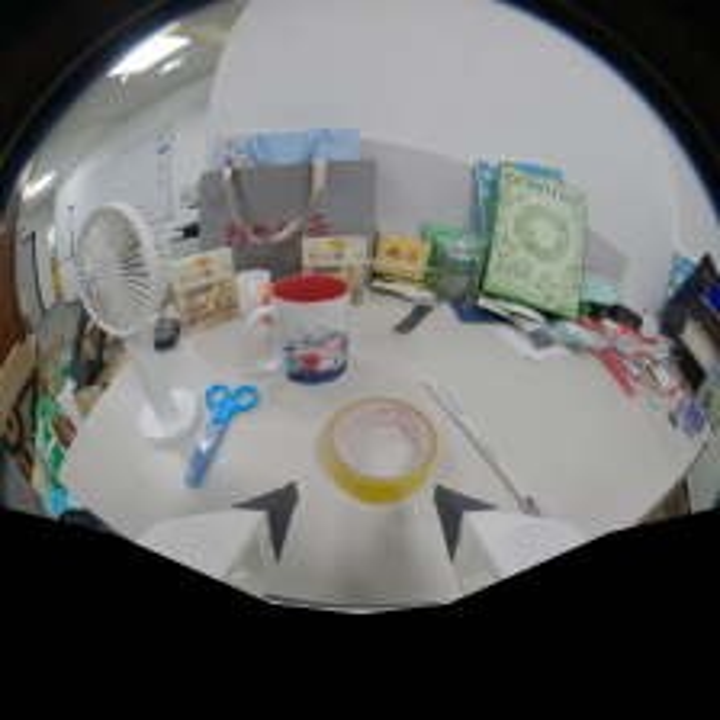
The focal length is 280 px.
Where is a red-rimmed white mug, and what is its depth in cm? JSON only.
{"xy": [306, 326], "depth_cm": 25.6}
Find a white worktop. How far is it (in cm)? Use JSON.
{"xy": [531, 409], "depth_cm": 27.3}
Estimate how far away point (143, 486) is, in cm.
17.0
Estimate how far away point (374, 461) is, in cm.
22.3
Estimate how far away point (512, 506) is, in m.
0.181
